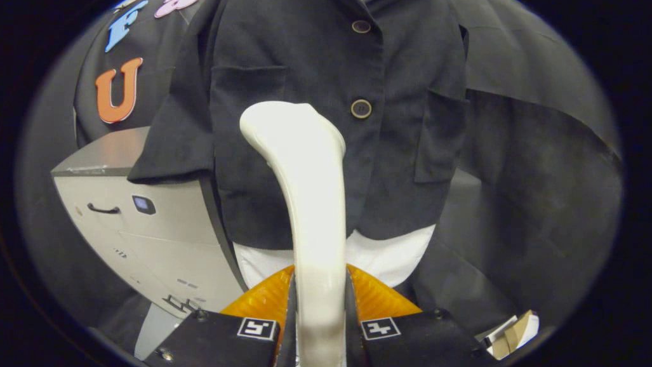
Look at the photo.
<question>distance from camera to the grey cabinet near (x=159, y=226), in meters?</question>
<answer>Approximately 0.248 meters.</answer>
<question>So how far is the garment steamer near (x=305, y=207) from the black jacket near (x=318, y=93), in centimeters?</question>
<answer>Approximately 14.0 centimeters.</answer>
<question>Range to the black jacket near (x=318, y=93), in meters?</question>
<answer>Approximately 0.190 meters.</answer>
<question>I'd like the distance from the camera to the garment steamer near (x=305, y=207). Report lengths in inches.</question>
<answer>Approximately 4.8 inches.</answer>
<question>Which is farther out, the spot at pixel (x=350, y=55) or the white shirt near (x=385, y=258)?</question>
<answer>The white shirt near (x=385, y=258).</answer>
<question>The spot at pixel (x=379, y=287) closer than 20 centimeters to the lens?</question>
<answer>Yes.</answer>
